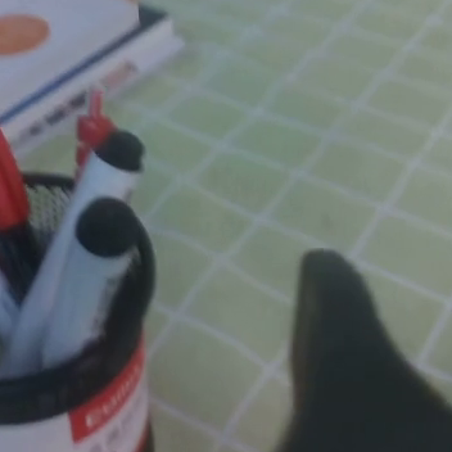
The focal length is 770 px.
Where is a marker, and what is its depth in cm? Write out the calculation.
Location: (108, 226)
Edges: (63, 278), (116, 294)
Apparent size = sqrt((116 - 63)**2 + (294 - 278)**2) = 55 px
Physical size ~ 1.4 cm
Depth = focal length * physical size / apparent size = 770 * 1.4 / 55 = 19.6 cm
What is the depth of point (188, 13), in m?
0.565
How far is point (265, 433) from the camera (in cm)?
30.2
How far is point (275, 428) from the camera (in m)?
0.304
